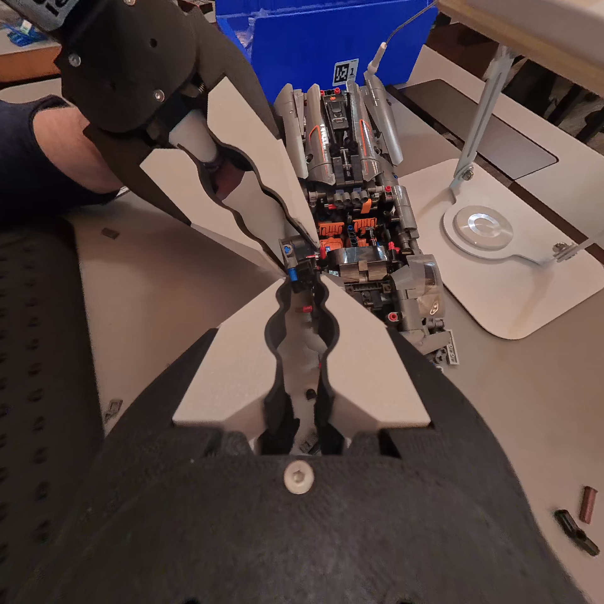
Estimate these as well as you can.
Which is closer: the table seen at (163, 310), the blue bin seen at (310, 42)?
the table
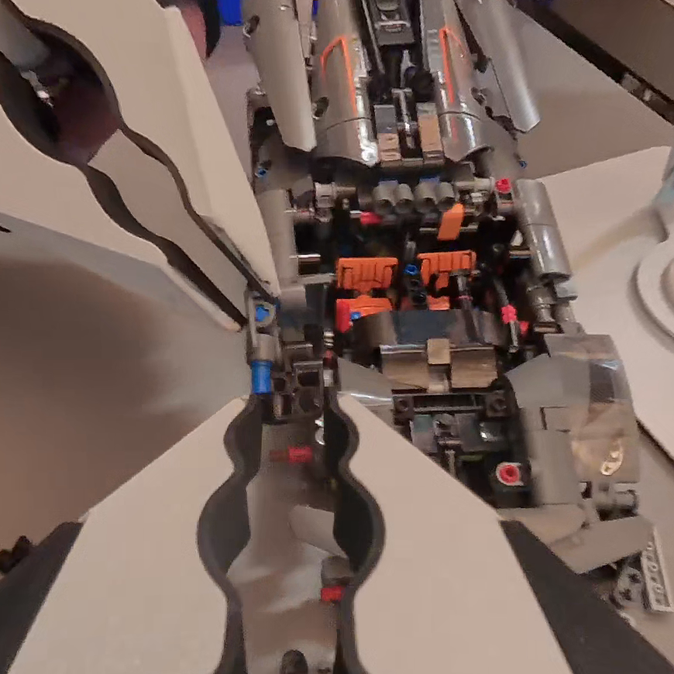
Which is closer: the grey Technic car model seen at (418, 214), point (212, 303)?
point (212, 303)
